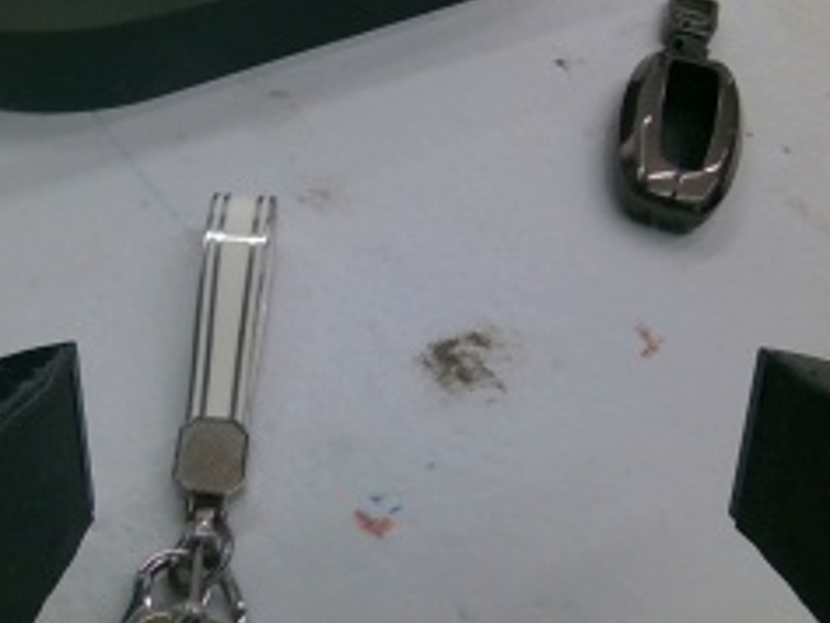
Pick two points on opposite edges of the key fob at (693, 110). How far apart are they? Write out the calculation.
Real span ≈ 4.1 cm
Edges: (621, 110), (740, 110)
Span in pixels = 740 - 621 = 119 px
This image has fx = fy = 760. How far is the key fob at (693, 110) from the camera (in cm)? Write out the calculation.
Depth = focal length × real span / span in pixels = 760 × 4.1 / 119 = 26.2 cm
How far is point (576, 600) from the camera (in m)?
0.169
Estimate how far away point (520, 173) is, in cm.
25.5
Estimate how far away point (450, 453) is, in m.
0.189
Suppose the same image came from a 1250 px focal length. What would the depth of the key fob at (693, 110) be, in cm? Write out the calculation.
Depth = focal length × real span / span in pixels = 1250 × 4.1 / 119 = 43.1 cm
